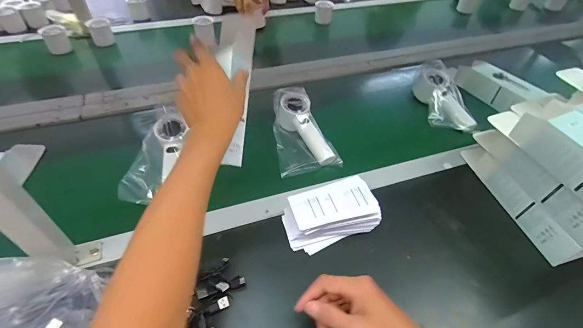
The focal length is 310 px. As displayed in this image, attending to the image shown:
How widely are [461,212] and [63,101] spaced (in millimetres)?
814

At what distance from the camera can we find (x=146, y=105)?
2.255ft

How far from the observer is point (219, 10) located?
1023 millimetres

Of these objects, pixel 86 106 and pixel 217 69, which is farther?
pixel 86 106

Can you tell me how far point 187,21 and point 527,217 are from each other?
2.971 feet

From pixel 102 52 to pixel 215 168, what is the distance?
32.32 inches

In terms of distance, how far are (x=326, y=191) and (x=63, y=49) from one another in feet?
2.682

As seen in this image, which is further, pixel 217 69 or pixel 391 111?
pixel 391 111

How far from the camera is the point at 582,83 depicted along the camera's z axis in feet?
1.465

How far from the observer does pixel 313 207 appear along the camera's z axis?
1.439 feet

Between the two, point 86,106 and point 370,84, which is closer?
point 86,106

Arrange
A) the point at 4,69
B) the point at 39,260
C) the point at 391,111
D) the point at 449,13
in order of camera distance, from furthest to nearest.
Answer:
the point at 449,13 > the point at 4,69 > the point at 391,111 > the point at 39,260

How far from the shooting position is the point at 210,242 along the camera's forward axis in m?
0.453

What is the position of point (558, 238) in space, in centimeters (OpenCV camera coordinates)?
(38.3, 10.7, 44.9)

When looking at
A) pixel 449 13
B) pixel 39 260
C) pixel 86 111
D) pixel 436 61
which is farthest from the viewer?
pixel 449 13

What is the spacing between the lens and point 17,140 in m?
0.593

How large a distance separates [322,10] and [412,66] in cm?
37.8

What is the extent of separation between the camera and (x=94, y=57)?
3.080ft

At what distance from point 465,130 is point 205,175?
0.558 meters

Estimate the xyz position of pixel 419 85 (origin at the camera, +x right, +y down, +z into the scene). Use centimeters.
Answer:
(29.5, -18.1, 71.8)

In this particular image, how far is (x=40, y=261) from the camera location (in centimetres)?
36.4

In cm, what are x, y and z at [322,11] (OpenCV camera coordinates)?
(9.8, -48.2, 99.2)

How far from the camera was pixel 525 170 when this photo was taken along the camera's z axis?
0.466m
